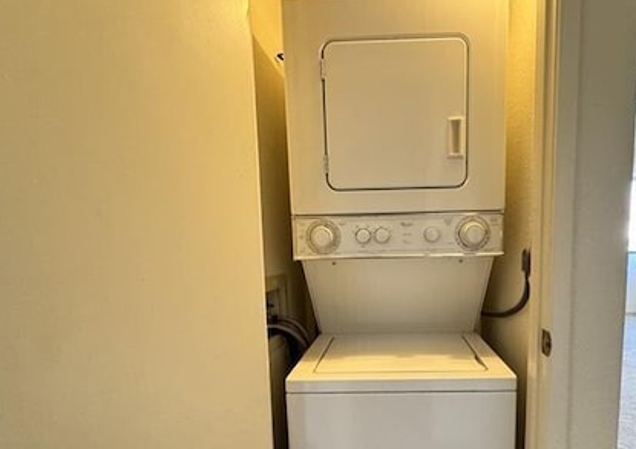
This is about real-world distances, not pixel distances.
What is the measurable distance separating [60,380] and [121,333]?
144 mm

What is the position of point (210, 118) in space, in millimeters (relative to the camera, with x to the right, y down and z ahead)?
(-233, -239, 913)

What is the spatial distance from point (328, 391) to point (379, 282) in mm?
467

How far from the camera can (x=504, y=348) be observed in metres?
1.17

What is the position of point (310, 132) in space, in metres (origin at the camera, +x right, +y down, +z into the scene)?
(0.00, -0.30, 1.22)

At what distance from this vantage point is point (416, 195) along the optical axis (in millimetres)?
1136

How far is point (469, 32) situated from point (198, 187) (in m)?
0.97

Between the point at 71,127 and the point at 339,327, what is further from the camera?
the point at 339,327

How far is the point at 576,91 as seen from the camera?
0.73m

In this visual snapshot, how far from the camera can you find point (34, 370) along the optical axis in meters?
0.79

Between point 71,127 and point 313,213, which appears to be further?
point 313,213

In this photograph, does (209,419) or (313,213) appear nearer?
(209,419)

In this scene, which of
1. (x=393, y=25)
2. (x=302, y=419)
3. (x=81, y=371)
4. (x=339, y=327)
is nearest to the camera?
(x=81, y=371)

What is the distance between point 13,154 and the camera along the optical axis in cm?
81

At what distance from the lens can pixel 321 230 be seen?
1.20 metres

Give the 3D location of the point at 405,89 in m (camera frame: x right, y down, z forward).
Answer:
(0.31, -0.43, 1.15)

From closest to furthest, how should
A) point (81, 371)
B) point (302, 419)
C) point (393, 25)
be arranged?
point (81, 371) → point (302, 419) → point (393, 25)

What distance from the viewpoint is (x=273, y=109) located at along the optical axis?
1.44m

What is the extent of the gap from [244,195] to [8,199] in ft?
1.42

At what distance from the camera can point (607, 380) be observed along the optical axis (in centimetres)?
68

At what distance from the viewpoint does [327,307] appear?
4.56 feet

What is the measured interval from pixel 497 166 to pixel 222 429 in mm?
1144

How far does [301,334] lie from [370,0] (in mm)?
1206
